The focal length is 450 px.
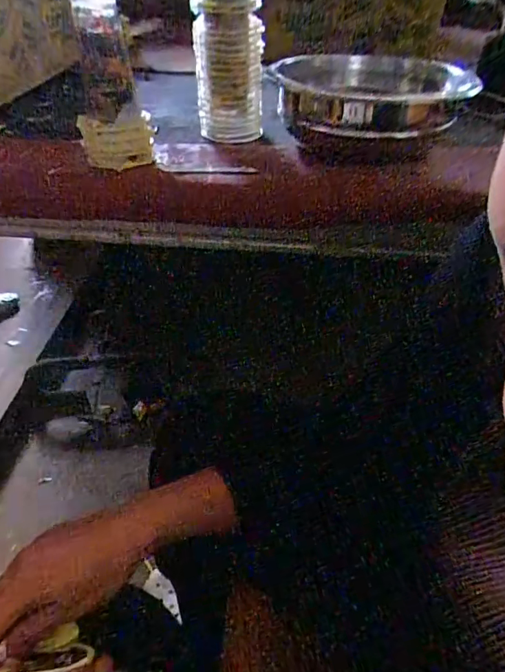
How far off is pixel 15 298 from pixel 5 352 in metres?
0.20

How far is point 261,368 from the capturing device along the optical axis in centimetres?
64.1

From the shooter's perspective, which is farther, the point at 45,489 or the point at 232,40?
the point at 45,489

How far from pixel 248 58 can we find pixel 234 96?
0.134 ft

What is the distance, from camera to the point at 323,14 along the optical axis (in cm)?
66.7

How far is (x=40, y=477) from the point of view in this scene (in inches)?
37.89

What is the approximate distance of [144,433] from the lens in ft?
3.40

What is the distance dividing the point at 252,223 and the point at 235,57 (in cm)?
18.1

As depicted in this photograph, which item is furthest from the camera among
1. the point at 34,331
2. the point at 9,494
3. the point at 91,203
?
the point at 34,331

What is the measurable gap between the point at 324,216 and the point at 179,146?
0.19 m

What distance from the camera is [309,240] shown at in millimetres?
529

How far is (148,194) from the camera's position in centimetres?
48.1

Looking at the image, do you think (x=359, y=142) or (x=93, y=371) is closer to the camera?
(x=359, y=142)

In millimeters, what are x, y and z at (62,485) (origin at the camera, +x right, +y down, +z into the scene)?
(-407, 321, 970)

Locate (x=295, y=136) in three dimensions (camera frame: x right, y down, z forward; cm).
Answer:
(4.6, -21.2, 47.9)

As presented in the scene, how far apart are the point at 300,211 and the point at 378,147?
10.1cm

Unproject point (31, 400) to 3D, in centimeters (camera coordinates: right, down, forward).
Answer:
(-51.5, 15.1, 105.2)

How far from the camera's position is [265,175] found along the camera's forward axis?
472 mm

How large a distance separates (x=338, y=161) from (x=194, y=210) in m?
0.16

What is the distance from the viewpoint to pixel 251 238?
522 millimetres

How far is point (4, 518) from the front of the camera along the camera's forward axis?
92.9 centimetres

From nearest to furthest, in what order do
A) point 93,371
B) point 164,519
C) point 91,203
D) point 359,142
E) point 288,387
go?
point 359,142, point 91,203, point 288,387, point 164,519, point 93,371

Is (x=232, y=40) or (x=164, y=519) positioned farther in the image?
(x=164, y=519)
